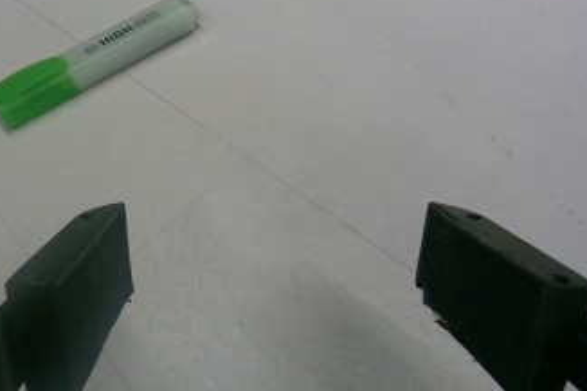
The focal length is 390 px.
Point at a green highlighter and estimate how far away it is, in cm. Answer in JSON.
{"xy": [53, 80], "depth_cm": 19.3}
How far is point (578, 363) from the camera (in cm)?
6.3
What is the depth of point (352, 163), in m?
0.164
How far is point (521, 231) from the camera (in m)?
0.141
